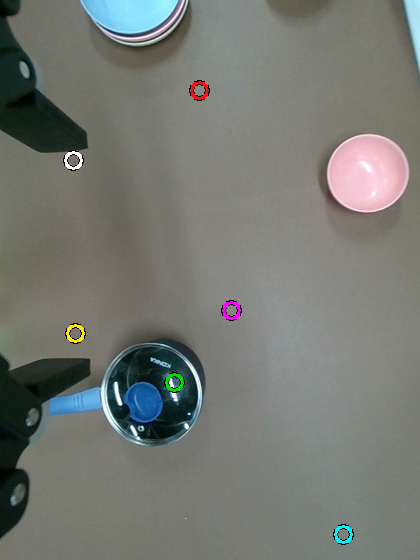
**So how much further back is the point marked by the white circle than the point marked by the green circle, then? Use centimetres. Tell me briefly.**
About 14.3cm.

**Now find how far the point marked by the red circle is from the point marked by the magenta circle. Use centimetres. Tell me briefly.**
approx 43.6cm

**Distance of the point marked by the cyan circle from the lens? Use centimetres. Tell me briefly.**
That's 62.4cm.

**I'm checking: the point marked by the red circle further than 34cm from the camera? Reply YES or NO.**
YES.

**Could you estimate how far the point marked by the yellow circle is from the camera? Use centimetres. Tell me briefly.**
Maybe 69.2cm.

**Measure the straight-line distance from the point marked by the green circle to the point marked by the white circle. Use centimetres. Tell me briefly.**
It's about 48.4cm.

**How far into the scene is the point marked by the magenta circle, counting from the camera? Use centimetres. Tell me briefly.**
Maybe 66.3cm.

